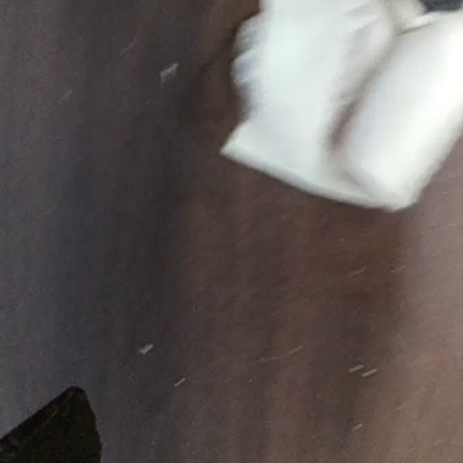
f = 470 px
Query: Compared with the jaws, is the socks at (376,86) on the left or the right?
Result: Right
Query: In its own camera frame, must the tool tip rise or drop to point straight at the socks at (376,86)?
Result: Up
